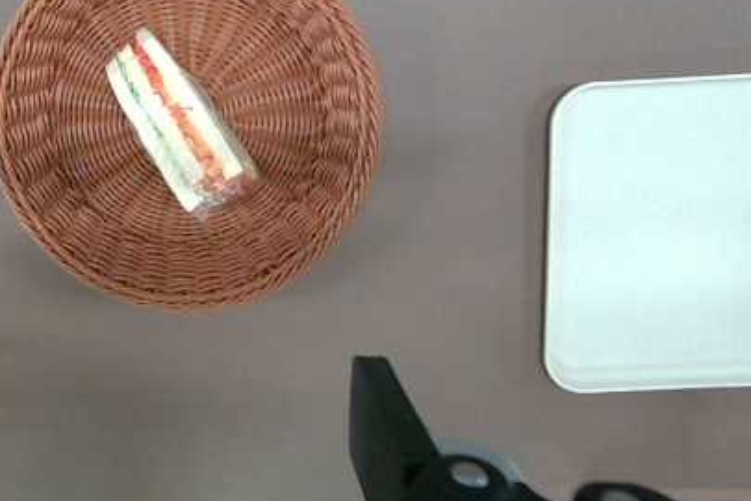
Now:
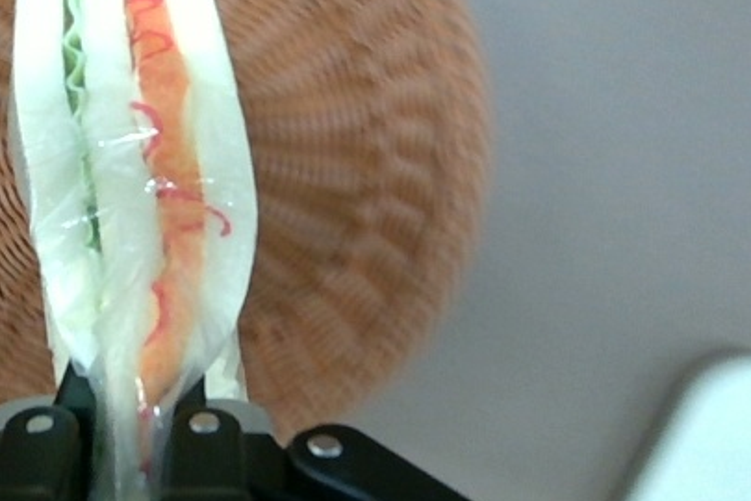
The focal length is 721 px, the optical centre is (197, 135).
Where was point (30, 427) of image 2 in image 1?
on the gripper
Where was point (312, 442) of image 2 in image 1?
on the gripper
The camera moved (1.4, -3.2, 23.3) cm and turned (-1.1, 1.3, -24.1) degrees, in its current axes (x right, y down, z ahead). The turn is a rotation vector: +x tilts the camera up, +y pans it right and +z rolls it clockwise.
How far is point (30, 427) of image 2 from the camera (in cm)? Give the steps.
In image 1: it moves with the camera, so can't triangulate
Depth by eye: about 11.6 cm
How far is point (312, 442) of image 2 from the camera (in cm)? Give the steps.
In image 1: it moves with the camera, so can't triangulate
Depth by eye: about 10.9 cm
